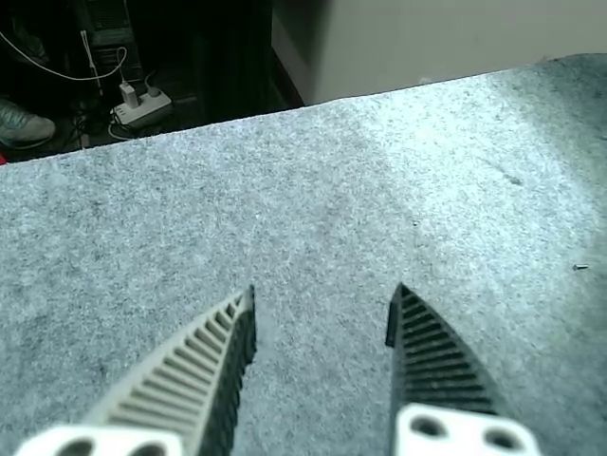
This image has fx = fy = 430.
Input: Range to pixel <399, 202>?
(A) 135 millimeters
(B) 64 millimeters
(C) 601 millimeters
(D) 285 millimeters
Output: D
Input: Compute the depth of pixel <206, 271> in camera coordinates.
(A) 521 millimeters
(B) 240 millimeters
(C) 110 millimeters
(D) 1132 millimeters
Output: B
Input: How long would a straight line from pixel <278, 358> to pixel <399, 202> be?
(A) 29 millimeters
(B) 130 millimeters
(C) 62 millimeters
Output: B
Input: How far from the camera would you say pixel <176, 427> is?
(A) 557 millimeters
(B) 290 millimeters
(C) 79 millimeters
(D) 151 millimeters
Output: C
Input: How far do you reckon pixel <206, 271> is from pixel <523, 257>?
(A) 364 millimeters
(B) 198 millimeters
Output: B
